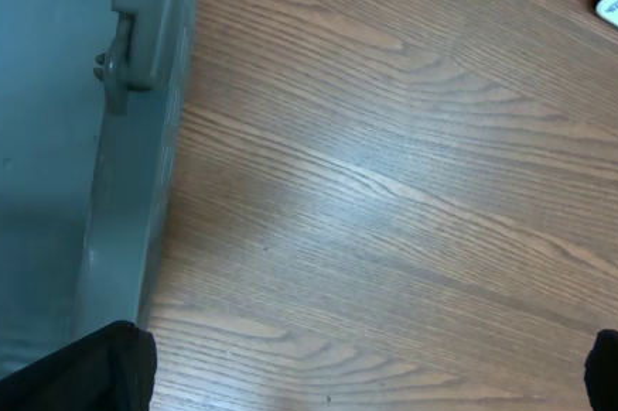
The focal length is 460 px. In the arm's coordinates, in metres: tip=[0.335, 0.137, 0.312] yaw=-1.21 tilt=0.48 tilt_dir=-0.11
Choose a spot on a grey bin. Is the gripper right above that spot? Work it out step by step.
Grey bin: pixel (43, 141)
Spot straight below the gripper: (282, 214)
Offset right in the picture ≈ -0.186 m
Offset up in the picture ≈ 0.059 m
Picture right, in the arm's axes = (cos(yaw), sin(yaw)) = (cos(-1.21), sin(-1.21)) = (0.353, -0.936)
Picture up, in the arm's axes = (-sin(yaw), cos(yaw)) = (0.936, 0.353)
Move = offset right × picture right + offset up × picture up = -0.186 × (0.353, -0.936) + 0.059 × (0.936, 0.353) = (-0.010, 0.195) m
Goal = tip + move = (0.335, 0.137) + (-0.010, 0.195) = (0.325, 0.332) m
Length of the move = √((-0.010)² + 0.195²) = 0.195 m
Lined up (within 0.02 m)? 0.195 ≥ 0.02, so no
